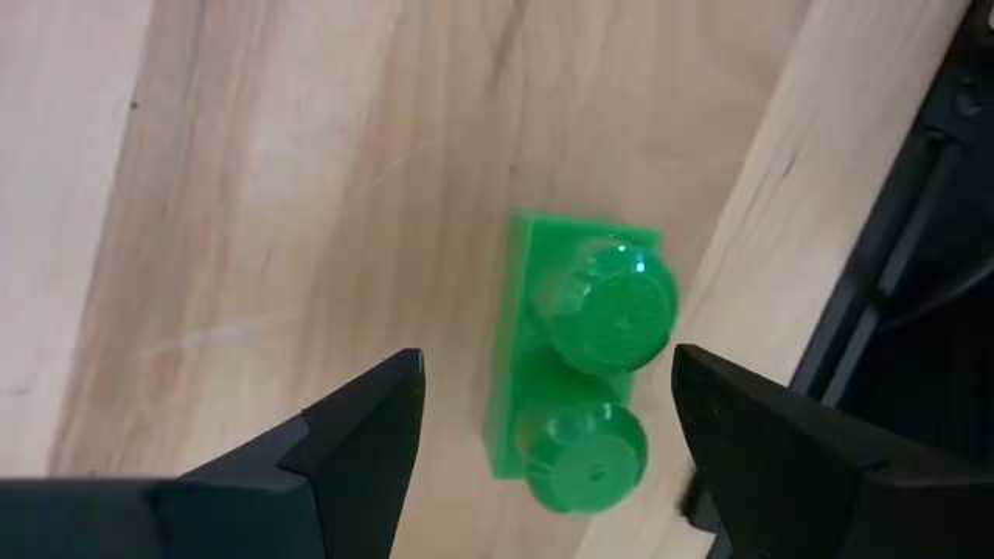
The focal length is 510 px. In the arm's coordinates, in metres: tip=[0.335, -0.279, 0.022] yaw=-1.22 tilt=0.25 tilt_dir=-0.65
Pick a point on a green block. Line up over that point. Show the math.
Green block: pixel (587, 308)
Spot straight below the gripper: (547, 372)
Gap right in the picture ~ 0.003 m
Gap up in the picture ~ 0.017 m
Picture right, in the arm's axes = (cos(yaw), sin(yaw)) = (cos(-1.22), sin(-1.22)) = (0.344, -0.939)
Picture up, in the arm's axes = (-sin(yaw), cos(yaw)) = (0.939, 0.344)
Move = gap right * picture right + gap up * picture up = 0.003 * (0.344, -0.939) + 0.017 * (0.939, 0.344) = (0.017, 0.003) m
New position = tip + move = (0.335, -0.279) + (0.017, 0.003) = (0.352, -0.276) m
Length of the move = sqrt(0.017**2 + 0.003**2) = 0.017 m
Lined up to begin with (within 0.02 m)? 0.017 < 0.02, so yes
